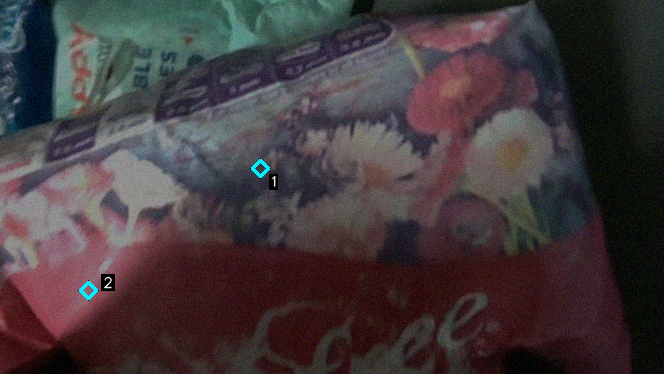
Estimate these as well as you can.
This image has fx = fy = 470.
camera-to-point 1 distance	6.4 cm.
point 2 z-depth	6.4 cm.
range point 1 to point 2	3.1 cm.
